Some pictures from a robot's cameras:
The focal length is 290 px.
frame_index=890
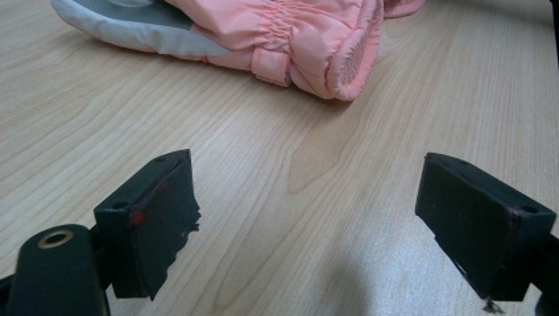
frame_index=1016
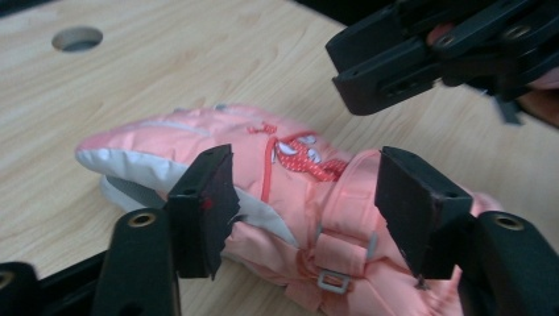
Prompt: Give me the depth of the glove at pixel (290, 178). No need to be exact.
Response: 0.14 metres

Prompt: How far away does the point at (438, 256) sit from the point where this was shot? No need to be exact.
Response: 0.07 metres

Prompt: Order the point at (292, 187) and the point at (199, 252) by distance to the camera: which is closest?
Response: The point at (199, 252)

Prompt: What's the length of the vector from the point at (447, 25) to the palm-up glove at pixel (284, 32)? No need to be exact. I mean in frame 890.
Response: 0.18 metres

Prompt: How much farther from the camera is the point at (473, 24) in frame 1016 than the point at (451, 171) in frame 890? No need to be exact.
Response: 0.03 metres

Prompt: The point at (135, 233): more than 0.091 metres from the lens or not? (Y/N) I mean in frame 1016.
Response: N

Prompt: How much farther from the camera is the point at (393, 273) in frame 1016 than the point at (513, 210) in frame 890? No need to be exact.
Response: 0.06 metres

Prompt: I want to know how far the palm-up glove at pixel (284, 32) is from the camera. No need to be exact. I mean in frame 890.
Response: 0.16 metres

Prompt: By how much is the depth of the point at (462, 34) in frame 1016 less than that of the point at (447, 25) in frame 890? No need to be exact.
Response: 0.15 metres

